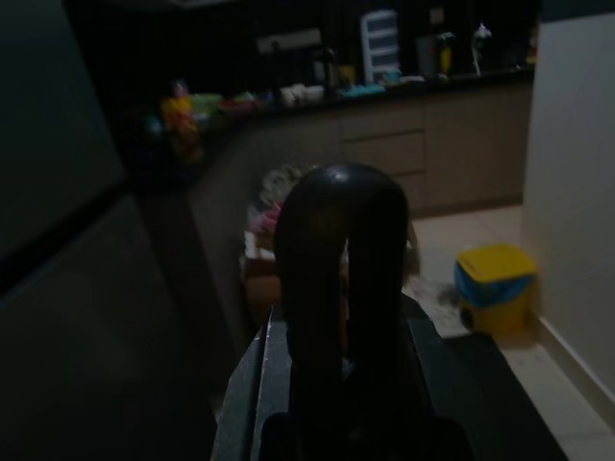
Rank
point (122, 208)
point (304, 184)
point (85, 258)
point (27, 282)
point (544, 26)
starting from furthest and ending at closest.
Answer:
point (544, 26)
point (122, 208)
point (85, 258)
point (27, 282)
point (304, 184)

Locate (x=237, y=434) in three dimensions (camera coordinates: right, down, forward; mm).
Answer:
(-11, 34, 62)

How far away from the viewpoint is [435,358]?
0.073 metres

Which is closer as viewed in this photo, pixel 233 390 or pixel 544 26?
pixel 233 390

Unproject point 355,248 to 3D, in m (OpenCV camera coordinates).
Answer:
(0.009, 0.004, 0.070)

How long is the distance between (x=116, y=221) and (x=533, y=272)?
1.162 m

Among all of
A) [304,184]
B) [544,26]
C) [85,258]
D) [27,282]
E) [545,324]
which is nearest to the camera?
[304,184]

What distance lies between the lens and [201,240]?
40.02 inches

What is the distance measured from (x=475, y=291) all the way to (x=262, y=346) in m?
1.281

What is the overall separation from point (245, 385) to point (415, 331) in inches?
1.41

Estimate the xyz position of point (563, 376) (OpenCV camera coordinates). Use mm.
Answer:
(743, 438, 1115)

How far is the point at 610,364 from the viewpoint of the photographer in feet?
3.093

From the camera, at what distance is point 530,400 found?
1.068 meters

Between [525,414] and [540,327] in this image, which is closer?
[525,414]

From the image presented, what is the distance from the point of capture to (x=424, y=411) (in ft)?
0.219

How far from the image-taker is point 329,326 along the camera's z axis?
6.8 cm

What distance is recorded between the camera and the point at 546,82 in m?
1.008

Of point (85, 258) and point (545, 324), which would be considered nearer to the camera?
point (85, 258)

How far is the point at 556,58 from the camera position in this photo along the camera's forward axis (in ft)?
3.119

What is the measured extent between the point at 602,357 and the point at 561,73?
2.346ft

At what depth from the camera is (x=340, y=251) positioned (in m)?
0.062

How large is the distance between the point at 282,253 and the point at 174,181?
0.951 metres

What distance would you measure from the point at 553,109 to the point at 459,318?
2.468 ft
